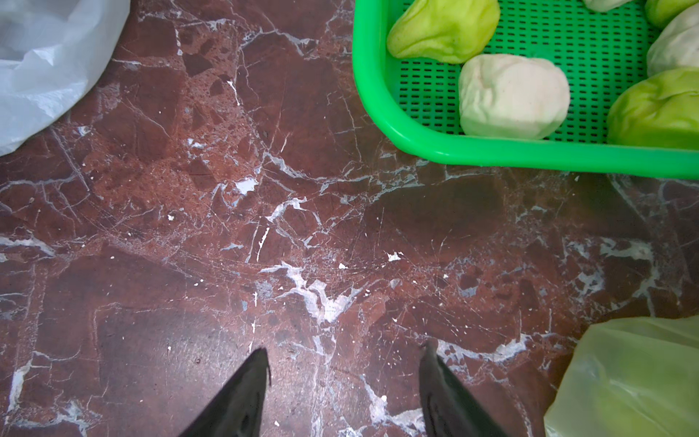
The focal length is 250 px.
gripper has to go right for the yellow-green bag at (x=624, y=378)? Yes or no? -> yes
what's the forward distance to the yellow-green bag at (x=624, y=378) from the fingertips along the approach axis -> around 55 mm
